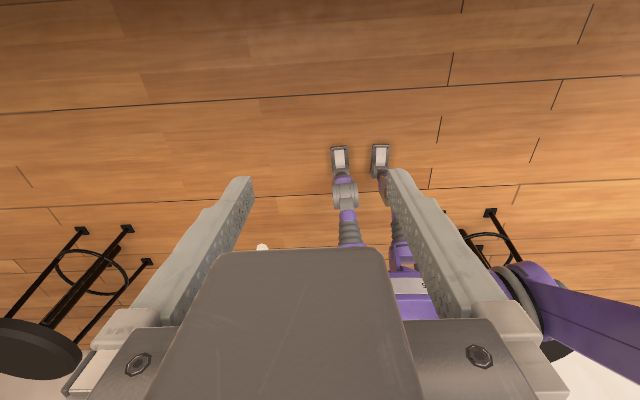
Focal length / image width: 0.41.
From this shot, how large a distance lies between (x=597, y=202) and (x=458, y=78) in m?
1.133

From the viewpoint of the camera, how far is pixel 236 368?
32 millimetres

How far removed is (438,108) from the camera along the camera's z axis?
123.9 centimetres

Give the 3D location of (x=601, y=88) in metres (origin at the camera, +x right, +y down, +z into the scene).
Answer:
(1.207, -0.478, 1.187)

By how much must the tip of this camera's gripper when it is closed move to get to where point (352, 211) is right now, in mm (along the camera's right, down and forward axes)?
(112, 49, 781)

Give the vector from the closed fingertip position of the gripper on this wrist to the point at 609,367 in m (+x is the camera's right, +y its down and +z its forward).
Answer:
(0.248, 0.153, 0.068)

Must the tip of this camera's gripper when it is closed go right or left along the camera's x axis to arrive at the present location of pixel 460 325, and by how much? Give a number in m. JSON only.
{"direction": "right", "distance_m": 0.030}

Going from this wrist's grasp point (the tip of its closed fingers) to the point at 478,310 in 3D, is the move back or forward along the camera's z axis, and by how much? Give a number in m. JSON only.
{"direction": "back", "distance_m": 0.095}

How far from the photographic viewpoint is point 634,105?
1.226 metres

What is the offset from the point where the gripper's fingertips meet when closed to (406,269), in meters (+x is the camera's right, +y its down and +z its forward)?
(0.256, 0.214, 0.648)

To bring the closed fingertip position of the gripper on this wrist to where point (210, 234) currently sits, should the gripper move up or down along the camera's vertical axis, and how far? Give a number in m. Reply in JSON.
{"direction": "down", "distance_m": 0.023}

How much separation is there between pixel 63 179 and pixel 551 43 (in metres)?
2.350

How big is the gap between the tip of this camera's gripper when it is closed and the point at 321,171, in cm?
126.1

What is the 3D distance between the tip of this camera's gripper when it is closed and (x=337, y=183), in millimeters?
941

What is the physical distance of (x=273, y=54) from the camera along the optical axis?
1121 millimetres

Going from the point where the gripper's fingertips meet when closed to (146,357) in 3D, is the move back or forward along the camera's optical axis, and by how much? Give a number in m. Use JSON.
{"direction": "back", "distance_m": 0.112}

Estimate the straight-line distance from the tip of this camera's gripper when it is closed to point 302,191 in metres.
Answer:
1.327

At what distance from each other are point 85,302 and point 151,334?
107.01 inches

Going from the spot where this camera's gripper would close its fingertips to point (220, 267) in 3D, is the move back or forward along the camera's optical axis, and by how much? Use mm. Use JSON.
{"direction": "back", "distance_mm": 121}

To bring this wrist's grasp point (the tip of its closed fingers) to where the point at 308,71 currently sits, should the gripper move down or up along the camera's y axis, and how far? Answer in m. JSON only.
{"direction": "up", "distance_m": 0.527}
